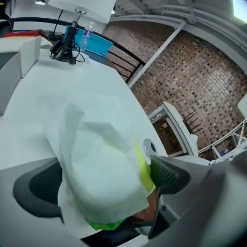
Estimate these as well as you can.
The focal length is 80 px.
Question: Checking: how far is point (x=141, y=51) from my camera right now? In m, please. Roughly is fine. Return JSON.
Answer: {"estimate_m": 1.87}

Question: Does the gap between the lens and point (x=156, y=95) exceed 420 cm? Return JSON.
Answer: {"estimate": false}

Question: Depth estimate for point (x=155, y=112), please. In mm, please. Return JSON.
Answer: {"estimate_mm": 1093}

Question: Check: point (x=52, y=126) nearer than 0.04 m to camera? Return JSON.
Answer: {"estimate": false}

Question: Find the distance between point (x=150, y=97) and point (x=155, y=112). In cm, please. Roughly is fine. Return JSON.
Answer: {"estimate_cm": 102}

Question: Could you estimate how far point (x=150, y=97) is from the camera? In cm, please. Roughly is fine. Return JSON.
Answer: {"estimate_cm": 195}

